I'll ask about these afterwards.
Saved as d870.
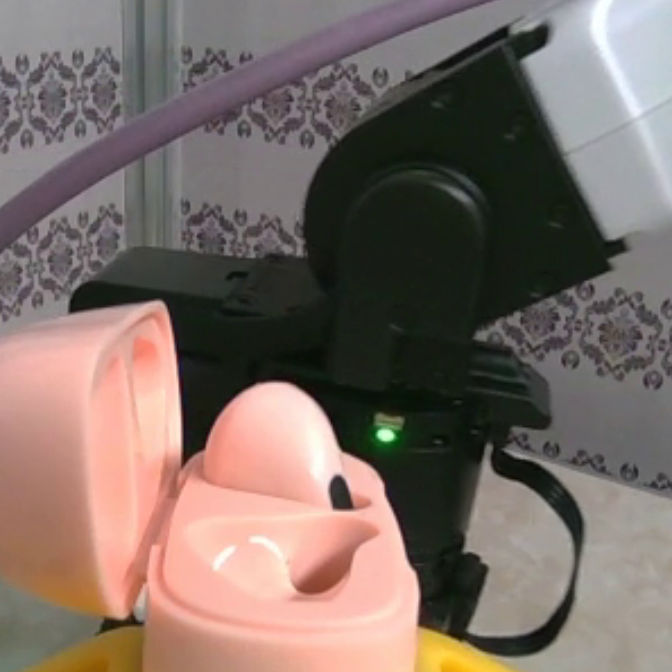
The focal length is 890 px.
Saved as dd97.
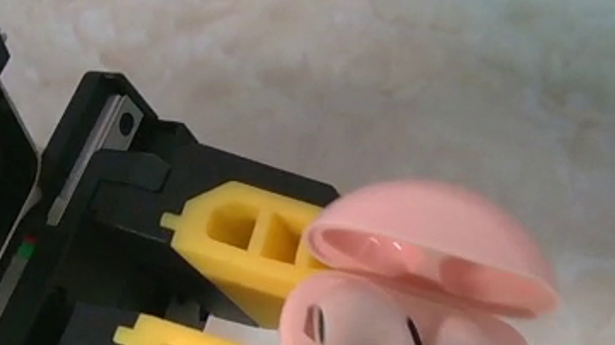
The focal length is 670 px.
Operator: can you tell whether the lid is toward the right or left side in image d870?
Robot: left
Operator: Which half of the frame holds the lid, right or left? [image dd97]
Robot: right
